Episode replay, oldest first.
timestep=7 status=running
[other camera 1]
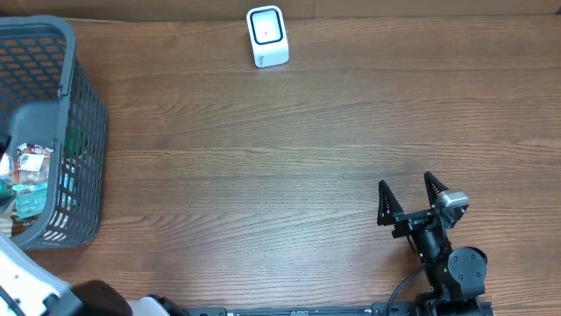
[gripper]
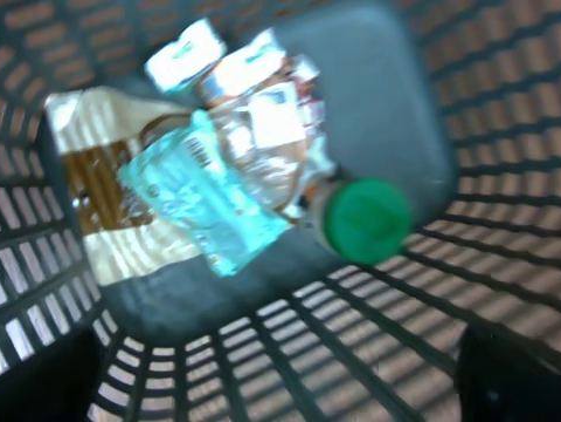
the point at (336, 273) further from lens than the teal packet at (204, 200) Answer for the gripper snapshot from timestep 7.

Yes.

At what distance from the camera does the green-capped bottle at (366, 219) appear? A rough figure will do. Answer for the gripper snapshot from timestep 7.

29 cm.

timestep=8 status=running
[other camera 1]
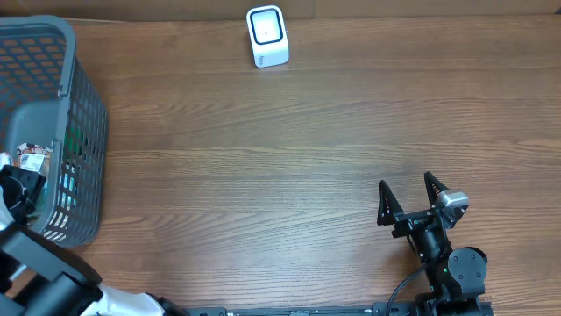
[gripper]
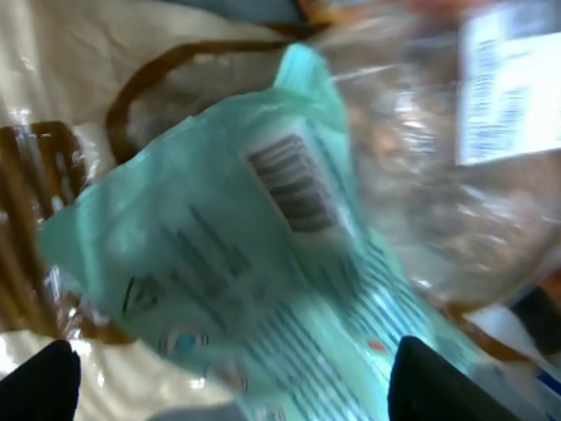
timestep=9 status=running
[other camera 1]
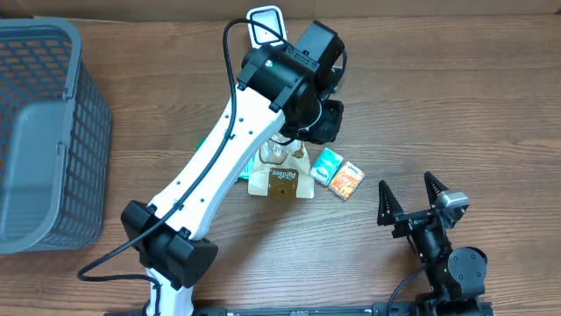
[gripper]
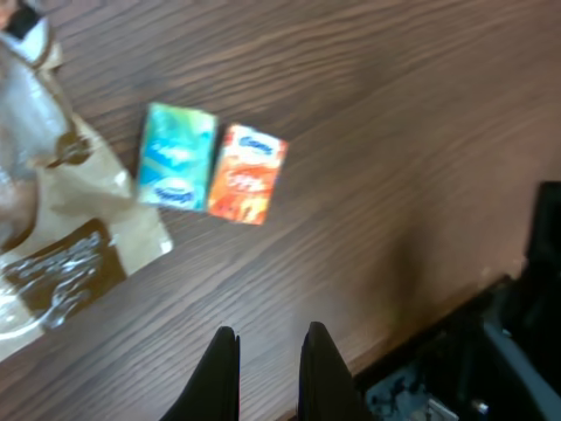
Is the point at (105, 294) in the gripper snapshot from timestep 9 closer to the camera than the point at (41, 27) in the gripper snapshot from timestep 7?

No.

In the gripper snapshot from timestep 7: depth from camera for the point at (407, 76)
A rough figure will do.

39 cm.

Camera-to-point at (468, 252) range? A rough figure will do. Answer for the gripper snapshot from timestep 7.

31 cm.

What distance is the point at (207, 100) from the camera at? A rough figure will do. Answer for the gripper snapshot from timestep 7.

31 cm.

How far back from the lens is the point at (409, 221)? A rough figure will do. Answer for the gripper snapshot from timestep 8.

14 cm.

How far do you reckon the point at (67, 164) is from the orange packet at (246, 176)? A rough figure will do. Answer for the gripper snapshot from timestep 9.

13 cm.

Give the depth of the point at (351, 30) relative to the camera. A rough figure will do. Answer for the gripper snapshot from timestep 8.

12 cm.

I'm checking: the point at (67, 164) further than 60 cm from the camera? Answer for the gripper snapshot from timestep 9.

No.

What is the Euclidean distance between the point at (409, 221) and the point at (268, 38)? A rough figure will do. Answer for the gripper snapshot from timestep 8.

7 cm.

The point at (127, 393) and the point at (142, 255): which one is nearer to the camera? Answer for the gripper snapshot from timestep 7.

The point at (127, 393).

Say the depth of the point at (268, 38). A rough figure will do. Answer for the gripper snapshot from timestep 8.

13 cm.

